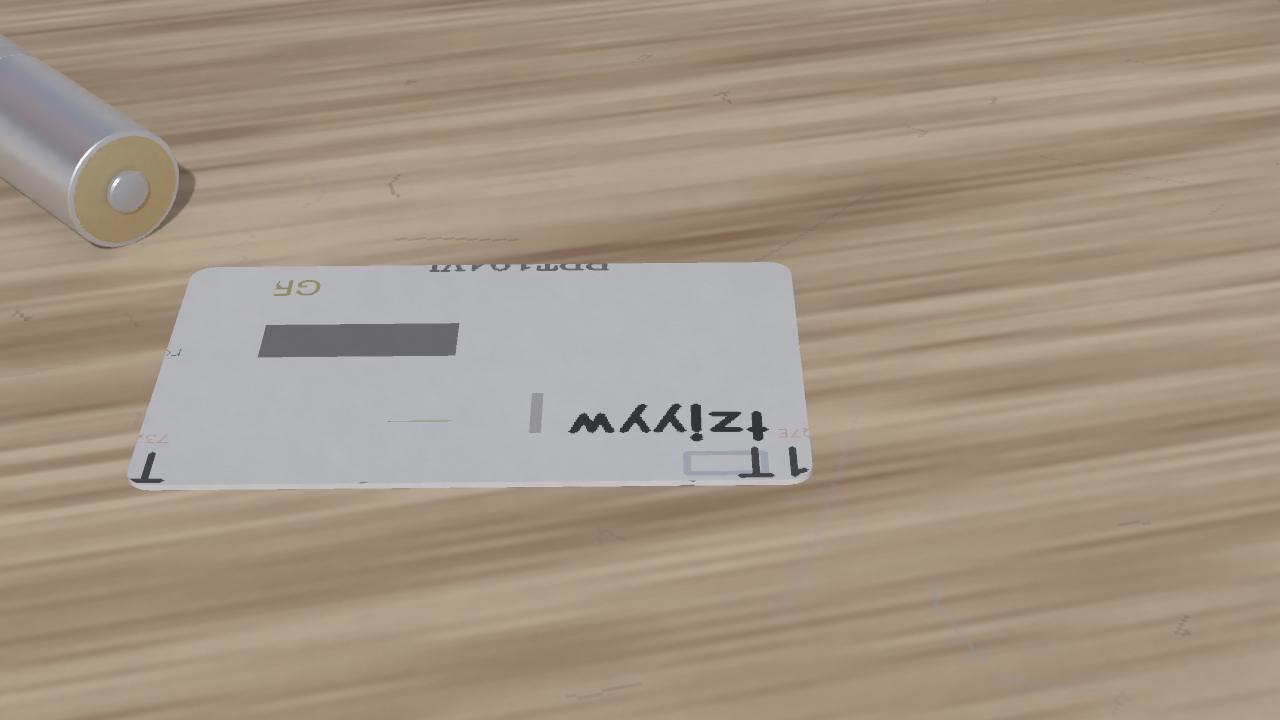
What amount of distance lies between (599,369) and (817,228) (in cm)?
5.1

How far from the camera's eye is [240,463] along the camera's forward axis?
0.290m

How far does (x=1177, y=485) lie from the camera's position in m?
0.286

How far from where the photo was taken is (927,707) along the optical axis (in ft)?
0.824

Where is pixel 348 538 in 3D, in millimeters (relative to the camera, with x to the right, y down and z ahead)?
(-35, 22, 278)

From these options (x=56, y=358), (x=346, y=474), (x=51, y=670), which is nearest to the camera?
(x=51, y=670)

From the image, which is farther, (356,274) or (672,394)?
(356,274)

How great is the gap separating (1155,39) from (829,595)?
0.167 m

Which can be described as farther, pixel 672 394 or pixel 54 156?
pixel 54 156

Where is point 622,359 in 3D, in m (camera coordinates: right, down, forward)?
(-0.002, 0.000, 0.310)

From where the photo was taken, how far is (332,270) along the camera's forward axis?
331mm

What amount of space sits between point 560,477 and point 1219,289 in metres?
0.103

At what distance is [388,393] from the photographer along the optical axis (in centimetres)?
30.4

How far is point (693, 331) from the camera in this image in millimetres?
316

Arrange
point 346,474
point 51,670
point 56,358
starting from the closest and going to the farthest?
point 51,670, point 346,474, point 56,358

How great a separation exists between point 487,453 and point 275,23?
0.142m

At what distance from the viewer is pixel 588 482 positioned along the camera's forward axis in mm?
286

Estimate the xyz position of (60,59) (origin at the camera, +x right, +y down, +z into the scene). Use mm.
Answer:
(-99, -51, 394)

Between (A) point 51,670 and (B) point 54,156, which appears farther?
(B) point 54,156

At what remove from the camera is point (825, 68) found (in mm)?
388

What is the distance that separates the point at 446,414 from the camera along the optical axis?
29.9cm

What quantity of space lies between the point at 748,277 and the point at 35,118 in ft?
0.352

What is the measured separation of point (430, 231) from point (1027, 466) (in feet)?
0.331
